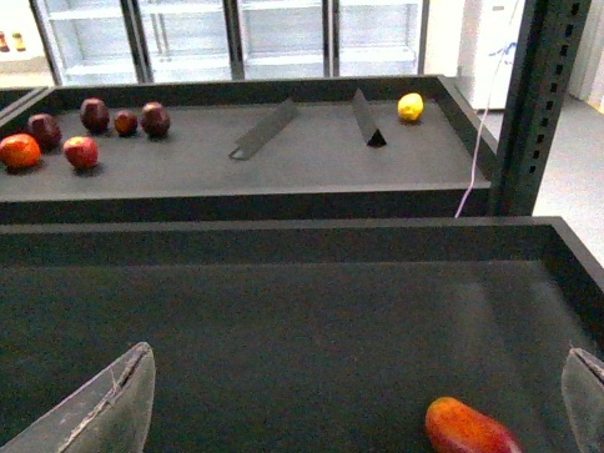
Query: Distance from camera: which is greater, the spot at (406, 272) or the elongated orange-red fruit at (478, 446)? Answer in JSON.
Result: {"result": "spot at (406, 272)"}
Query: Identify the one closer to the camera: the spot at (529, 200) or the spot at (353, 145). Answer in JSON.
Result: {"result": "spot at (529, 200)"}
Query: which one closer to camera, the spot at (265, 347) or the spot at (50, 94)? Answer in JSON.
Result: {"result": "spot at (265, 347)"}
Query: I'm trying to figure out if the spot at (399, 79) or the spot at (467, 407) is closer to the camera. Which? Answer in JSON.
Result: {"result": "spot at (467, 407)"}
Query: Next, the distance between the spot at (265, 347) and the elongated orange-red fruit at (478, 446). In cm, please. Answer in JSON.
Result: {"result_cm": 29.9}
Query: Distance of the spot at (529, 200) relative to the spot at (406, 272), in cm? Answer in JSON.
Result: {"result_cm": 24.0}
